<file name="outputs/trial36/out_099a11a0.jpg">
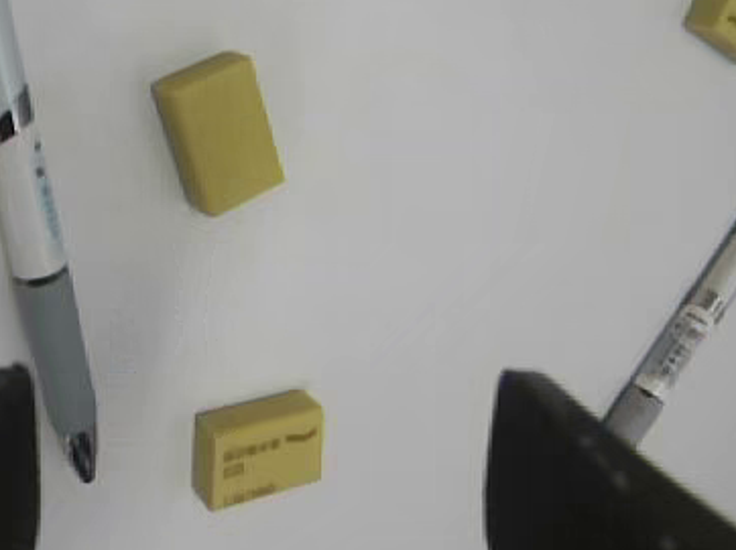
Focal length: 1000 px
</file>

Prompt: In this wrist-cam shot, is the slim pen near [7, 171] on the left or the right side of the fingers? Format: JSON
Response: {"value": "left"}

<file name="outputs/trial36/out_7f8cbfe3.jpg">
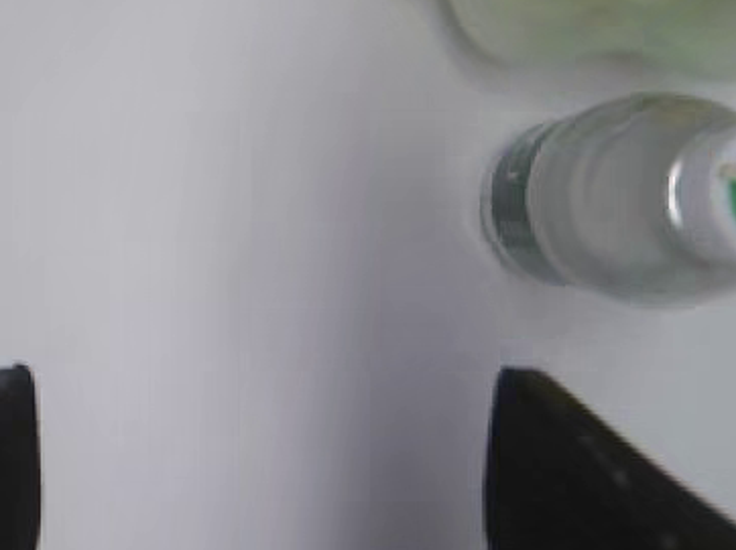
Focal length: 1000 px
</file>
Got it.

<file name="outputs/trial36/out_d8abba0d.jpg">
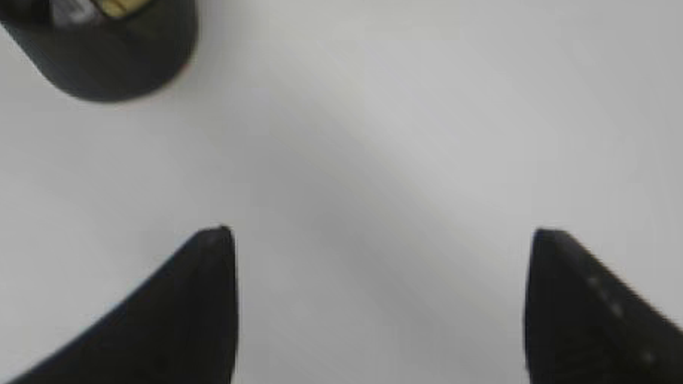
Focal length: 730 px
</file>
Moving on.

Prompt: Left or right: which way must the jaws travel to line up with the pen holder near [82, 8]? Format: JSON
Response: {"value": "left"}

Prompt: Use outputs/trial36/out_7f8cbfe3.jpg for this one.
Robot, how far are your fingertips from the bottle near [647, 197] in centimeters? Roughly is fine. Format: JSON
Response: {"value_cm": 14}

